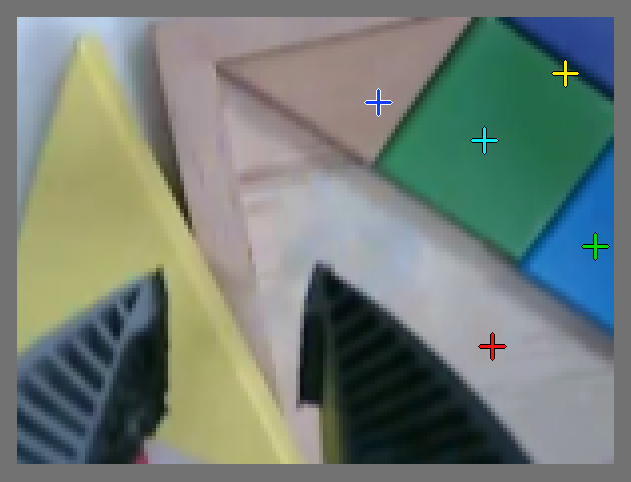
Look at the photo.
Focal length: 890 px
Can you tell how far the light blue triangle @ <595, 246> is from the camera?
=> 17.6 cm.
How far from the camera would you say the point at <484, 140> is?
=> 16.8 cm.
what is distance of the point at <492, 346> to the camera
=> 18.7 cm.
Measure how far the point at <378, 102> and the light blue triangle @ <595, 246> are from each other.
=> 5.0 cm.
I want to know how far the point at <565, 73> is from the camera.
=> 16.7 cm.
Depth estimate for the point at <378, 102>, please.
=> 16.5 cm.
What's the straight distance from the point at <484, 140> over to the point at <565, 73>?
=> 1.9 cm.
